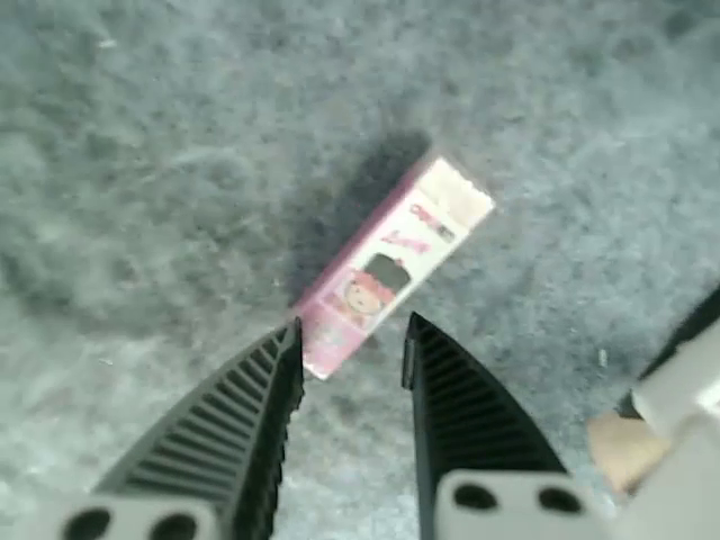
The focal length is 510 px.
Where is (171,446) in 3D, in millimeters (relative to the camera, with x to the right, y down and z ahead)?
(-32, 30, 88)

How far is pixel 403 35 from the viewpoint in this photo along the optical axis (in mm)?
102

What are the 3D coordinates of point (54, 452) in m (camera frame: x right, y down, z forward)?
(-0.088, 0.052, 0.148)

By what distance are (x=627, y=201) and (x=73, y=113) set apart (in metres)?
0.125

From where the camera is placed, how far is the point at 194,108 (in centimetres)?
10.7

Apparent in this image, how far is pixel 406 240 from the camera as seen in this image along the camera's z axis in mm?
112

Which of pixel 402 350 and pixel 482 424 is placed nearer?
pixel 482 424

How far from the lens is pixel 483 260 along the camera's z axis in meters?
0.126

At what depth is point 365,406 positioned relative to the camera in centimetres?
14.5

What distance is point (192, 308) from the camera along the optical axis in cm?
12.8

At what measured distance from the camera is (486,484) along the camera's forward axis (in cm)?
7.5

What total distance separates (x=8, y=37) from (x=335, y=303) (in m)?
0.086

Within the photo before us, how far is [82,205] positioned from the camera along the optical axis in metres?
0.115

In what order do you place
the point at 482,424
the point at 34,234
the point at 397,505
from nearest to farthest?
the point at 482,424 → the point at 34,234 → the point at 397,505

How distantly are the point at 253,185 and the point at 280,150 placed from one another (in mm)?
10

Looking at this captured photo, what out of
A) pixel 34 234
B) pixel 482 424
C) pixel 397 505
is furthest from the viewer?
pixel 397 505

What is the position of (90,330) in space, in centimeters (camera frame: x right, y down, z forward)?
(-6.8, 1.4, 13.0)

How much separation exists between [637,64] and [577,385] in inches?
3.31

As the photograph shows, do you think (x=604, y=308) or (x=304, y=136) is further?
(x=604, y=308)

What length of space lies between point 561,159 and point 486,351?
2.11 inches

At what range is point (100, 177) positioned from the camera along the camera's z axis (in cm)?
11.2

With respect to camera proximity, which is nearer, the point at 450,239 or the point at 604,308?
the point at 450,239

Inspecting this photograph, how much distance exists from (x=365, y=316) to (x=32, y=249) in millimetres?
80
